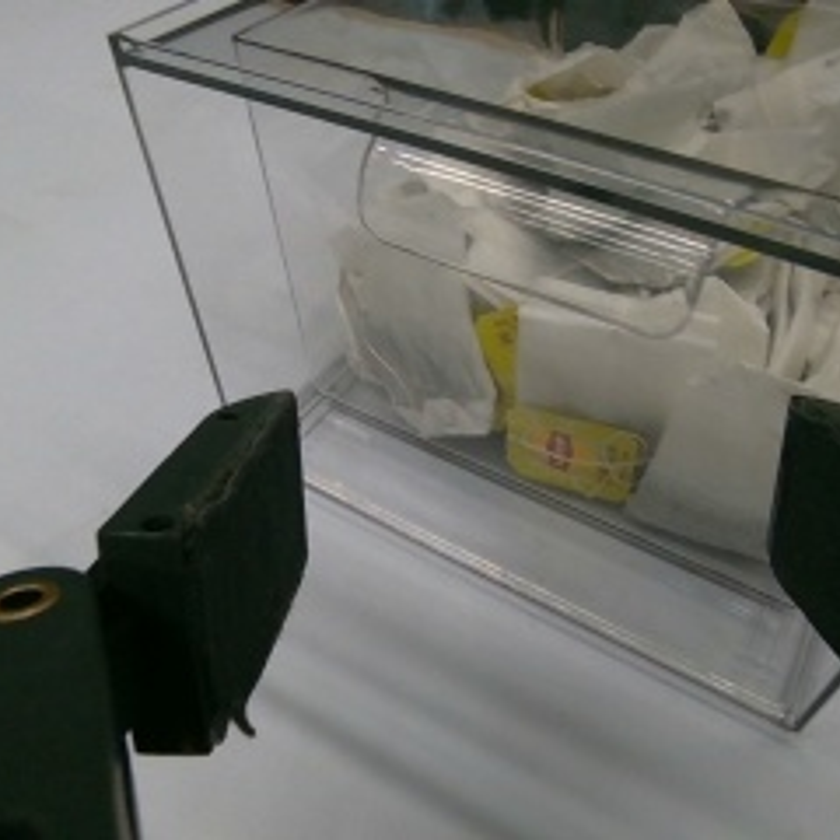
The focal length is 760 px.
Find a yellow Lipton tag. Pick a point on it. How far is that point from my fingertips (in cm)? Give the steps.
Where the fingertips would meet: pixel (534, 464), depth ≈ 11.2 cm
Yellow Lipton tag: pixel (582, 456), depth ≈ 18.0 cm
Ahead = object depth - fingertip depth = 18.0 - 11.2 = 6.8 cm
Right of the fingertips ≈ 1.7 cm
Down from the fingertips ≈ 0.2 cm
Straight-line distance = √(ahead² + right² + down²) = √(6.8² + 1.7² + 0.2²) = 7.0 cm
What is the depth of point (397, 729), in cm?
16.3
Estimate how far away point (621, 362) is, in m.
0.155
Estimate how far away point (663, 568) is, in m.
0.190
